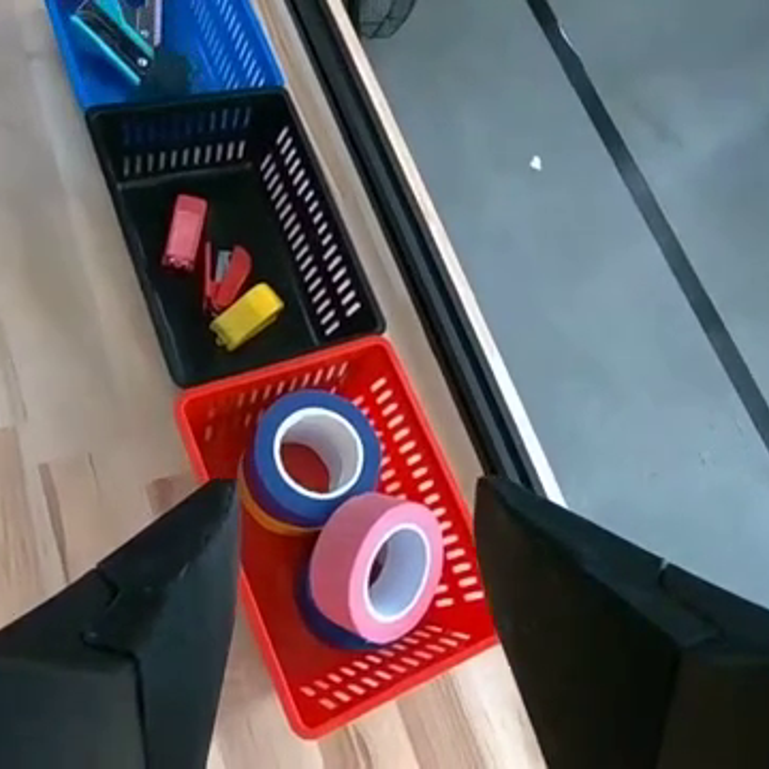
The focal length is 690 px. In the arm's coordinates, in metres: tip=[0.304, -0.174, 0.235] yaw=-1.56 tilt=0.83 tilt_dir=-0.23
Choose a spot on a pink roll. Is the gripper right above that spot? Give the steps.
Pink roll: at (381, 530)
Where the gripper would land: (192, 636)
Error right in the picture ≈ 0.068 m
Error up in the picture ≈ 0.037 m
Picture right, in the arm's axes = (cos(yaw), sin(yaw)) = (cos(-1.56), sin(-1.56)) = (0.011, -1.000)
Picture up, in the arm's axes = (-sin(yaw), cos(yaw)) = (1.000, 0.011)
Move = error right × picture right + error up × picture up = 0.068 × (0.011, -1.000) + 0.037 × (1.000, 0.011) = (0.038, -0.068) m
Goal = tip + move = (0.304, -0.174) + (0.038, -0.068) = (0.342, -0.242) m
Length of the move = √(0.038² + (-0.068)²) = 0.078 m
Lined up (within 0.02 m)? 0.078 ≥ 0.02, so no
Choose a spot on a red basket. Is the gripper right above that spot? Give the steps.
Red basket: at (334, 684)
Where the gripper would land: (192, 636)
Error right in the picture ≈ 0.064 m
Error up in the picture ≈ -0.021 m
Picture right, in the arm's axes = (cos(yaw), sin(yaw)) = (cos(-1.56), sin(-1.56)) = (0.011, -1.000)
Picture up, in the arm's axes = (-sin(yaw), cos(yaw)) = (1.000, 0.011)
Move = error right × picture right + error up × picture up = 0.064 × (0.011, -1.000) + (-0.021) × (1.000, 0.011) = (-0.020, -0.064) m
Goal = tip + move = (0.304, -0.174) + (-0.020, -0.064) = (0.284, -0.238) m
Length of the move = √((-0.020)² + (-0.064)²) = 0.067 m
Lined up (within 0.02 m)? 0.067 ≥ 0.02, so no
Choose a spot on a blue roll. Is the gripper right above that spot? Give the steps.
Blue roll: at (315, 419)
Where the gripper would land: (192, 636)
Error right in the picture ≈ 0.047 m
Error up in the picture ≈ 0.095 m
Picture right, in the arm's axes = (cos(yaw), sin(yaw)) = (cos(-1.56), sin(-1.56)) = (0.011, -1.000)
Picture up, in the arm's axes = (-sin(yaw), cos(yaw)) = (1.000, 0.011)
Move = error right × picture right + error up × picture up = 0.047 × (0.011, -1.000) + 0.095 × (1.000, 0.011) = (0.096, -0.046) m
Goal = tip + move = (0.304, -0.174) + (0.096, -0.046) = (0.400, -0.220) m
Length of the move = √(0.096² + (-0.046)²) = 0.106 m
Lined up (within 0.02 m)? 0.106 ≥ 0.02, so no
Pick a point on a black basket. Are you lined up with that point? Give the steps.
Black basket: at (214, 148)
Where the gripper would land: (192, 636)
Error right in the picture ≈ -0.008 m, after correcting for the viewing angle (in raw pixels, the point is right of the landing spot)
Error up in the picture ≈ 0.265 m
Picture right, in the arm's axes = (cos(yaw), sin(yaw)) = (cos(-1.56), sin(-1.56)) = (0.011, -1.000)
Picture up, in the arm's axes = (-sin(yaw), cos(yaw)) = (1.000, 0.011)
Move = error right × picture right + error up × picture up = -0.008 × (0.011, -1.000) + 0.265 × (1.000, 0.011) = (0.265, 0.011) m
Goal = tip + move = (0.304, -0.174) + (0.265, 0.011) = (0.569, -0.163) m
Length of the move = √(0.265² + 0.011²) = 0.265 m
Lined up (within 0.02 m)? 0.265 ≥ 0.02, so no
